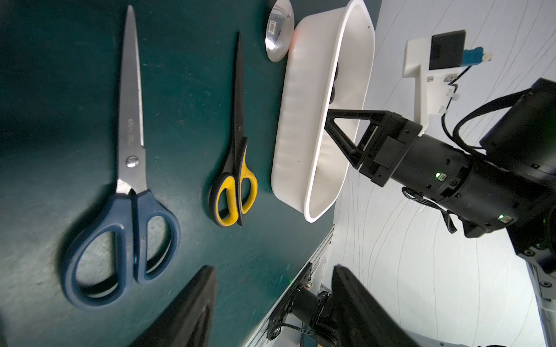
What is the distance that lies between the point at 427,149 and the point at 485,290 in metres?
0.59

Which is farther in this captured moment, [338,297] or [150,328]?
[338,297]

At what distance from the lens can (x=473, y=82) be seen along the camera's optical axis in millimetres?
449

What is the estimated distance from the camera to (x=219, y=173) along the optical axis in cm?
18.6

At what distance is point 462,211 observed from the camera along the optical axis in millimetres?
190

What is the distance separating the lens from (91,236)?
108 millimetres

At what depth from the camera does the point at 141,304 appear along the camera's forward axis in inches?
6.12

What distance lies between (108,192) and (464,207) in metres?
0.29

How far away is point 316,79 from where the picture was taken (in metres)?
0.19

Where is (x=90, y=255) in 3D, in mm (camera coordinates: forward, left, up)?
(118, 112, -50)

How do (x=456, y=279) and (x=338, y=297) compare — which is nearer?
(x=338, y=297)

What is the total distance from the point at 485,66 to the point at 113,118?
2.221 ft

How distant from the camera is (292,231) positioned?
1.238 feet

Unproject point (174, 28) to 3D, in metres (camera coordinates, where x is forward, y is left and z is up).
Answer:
(0.123, 0.064, 0.083)

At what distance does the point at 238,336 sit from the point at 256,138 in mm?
298

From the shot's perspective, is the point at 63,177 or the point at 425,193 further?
the point at 425,193

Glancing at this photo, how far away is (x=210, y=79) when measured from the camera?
153 mm
